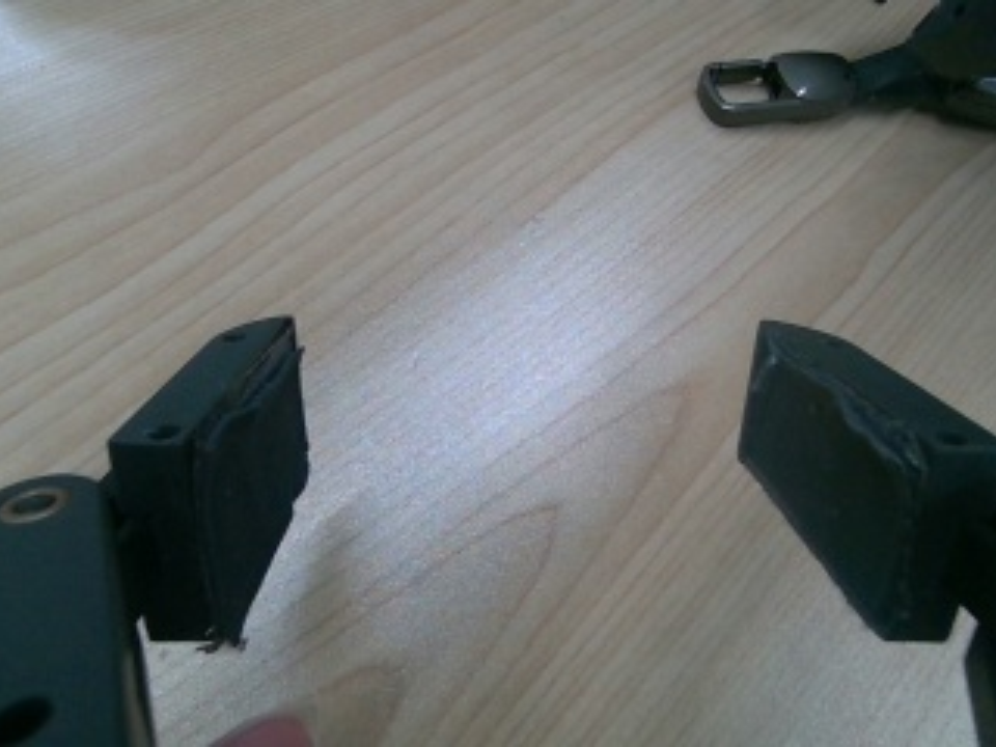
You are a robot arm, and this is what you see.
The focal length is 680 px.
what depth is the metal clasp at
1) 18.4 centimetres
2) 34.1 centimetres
1) 18.4 centimetres
